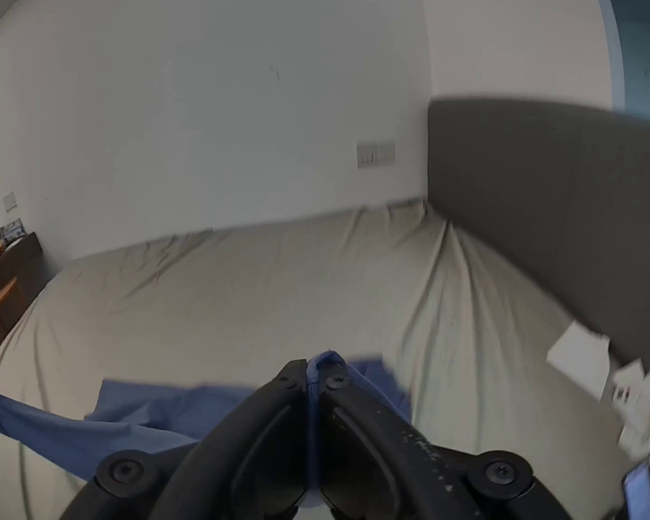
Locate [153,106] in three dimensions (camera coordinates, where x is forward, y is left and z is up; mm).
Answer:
(819, 721, 641)

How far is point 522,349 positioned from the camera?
16.93 inches

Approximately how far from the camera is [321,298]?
2.194 feet

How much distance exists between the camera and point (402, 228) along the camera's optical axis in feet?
3.178

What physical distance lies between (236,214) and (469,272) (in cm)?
95.4

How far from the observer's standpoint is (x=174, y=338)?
56.5 cm

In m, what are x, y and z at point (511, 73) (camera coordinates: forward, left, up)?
(0.518, -0.566, 0.549)

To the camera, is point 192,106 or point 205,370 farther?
point 192,106

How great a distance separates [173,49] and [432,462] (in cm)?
129.8

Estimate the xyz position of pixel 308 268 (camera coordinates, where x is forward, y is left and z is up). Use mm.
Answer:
(797, 50, -25)

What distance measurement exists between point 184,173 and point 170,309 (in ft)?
2.074

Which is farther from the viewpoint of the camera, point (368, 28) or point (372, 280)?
point (368, 28)

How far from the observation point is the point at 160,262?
2.981 ft

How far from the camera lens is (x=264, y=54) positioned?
0.808 metres

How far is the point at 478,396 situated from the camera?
372 millimetres

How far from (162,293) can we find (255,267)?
12.70 inches

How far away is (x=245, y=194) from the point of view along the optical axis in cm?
108.4

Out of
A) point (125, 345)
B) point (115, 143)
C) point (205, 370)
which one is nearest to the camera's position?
point (205, 370)

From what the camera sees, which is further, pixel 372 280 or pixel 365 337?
pixel 372 280

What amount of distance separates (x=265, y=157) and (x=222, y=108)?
281 mm

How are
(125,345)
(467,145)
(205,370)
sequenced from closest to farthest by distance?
(205,370) → (125,345) → (467,145)

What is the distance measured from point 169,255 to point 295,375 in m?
1.071

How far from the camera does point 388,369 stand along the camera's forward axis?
1.506 ft
